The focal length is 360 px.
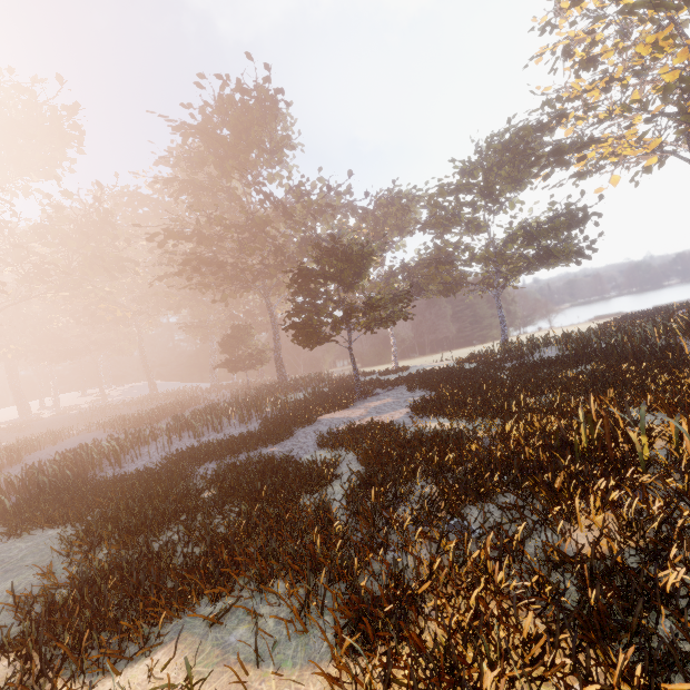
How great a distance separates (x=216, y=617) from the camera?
4602mm

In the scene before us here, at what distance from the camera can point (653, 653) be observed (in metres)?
3.00

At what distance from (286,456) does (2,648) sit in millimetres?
6539

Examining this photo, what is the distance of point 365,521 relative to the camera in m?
5.71

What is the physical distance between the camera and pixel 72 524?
8961 mm

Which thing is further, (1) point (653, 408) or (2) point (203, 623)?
(1) point (653, 408)

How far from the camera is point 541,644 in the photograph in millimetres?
3035

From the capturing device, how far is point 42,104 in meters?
35.7

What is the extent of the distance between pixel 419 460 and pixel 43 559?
8.35 meters

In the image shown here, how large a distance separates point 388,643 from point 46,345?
66.0 meters

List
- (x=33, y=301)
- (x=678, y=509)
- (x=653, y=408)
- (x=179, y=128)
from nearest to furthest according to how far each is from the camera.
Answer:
(x=678, y=509) < (x=653, y=408) < (x=179, y=128) < (x=33, y=301)

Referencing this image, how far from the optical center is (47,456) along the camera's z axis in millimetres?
24513

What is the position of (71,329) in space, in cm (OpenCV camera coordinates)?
(-4433, -244, 5745)

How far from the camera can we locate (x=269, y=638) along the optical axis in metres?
4.06

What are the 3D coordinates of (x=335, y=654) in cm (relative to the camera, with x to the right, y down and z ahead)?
(-9, 294, 339)

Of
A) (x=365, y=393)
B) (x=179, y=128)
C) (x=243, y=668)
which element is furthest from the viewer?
(x=179, y=128)

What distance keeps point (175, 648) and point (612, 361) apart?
1545cm

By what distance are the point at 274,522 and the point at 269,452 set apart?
615 centimetres

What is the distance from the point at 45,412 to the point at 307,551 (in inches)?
2962

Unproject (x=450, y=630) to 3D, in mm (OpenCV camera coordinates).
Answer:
(980, 2664, 3339)

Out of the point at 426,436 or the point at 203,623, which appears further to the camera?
the point at 426,436

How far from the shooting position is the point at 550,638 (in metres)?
3.08

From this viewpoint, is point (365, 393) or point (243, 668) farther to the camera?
point (365, 393)
